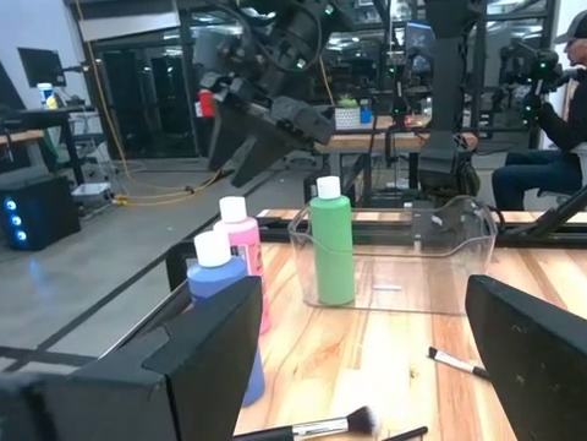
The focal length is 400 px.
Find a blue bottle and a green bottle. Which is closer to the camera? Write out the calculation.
Blue bottle: pixel (219, 268), depth ≈ 32.4 cm
Green bottle: pixel (330, 206), depth ≈ 46.5 cm
Depths: 32.4 < 46.5
Answer: blue bottle
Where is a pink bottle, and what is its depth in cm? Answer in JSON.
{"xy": [241, 227], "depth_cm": 42.4}
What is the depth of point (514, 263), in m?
0.606
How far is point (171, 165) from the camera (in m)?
4.904
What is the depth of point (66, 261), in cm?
272.4
